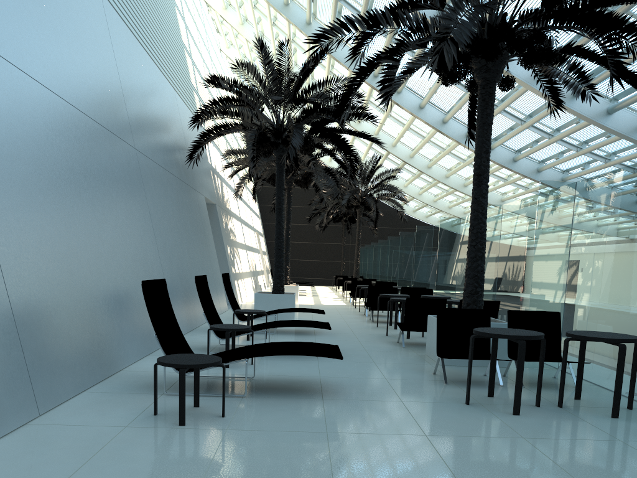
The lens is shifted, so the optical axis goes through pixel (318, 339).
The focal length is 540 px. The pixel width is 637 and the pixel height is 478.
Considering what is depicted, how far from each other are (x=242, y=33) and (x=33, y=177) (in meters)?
22.4

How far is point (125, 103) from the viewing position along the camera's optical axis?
909 cm

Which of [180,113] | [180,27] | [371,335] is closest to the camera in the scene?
[371,335]

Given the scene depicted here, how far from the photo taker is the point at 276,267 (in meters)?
13.8

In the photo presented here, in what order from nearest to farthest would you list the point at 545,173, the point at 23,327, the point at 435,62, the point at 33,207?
the point at 23,327 < the point at 33,207 < the point at 435,62 < the point at 545,173

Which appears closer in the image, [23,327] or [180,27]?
[23,327]

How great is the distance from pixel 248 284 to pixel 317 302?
3.48m

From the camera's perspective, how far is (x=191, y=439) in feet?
13.7

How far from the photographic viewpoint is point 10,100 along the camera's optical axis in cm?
514

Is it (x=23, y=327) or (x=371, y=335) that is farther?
(x=371, y=335)

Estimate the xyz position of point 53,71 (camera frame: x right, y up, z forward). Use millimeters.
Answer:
(-3077, 3123, 6306)

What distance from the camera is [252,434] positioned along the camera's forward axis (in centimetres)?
436

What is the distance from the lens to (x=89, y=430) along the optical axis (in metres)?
4.31

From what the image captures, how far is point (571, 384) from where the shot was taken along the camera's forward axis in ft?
22.4

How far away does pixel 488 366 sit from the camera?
278 inches

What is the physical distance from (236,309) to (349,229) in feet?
88.2

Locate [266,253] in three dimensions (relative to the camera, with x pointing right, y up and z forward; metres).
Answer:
(-3.50, 5.86, 36.56)

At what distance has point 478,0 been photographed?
6.75 m

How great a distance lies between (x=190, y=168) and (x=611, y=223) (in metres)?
10.5

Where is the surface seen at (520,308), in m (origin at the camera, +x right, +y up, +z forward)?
(3.48, 0.54, 9.34)

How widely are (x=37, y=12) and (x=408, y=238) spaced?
1412cm

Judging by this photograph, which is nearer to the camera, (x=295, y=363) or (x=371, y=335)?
(x=295, y=363)

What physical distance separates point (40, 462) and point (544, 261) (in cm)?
675
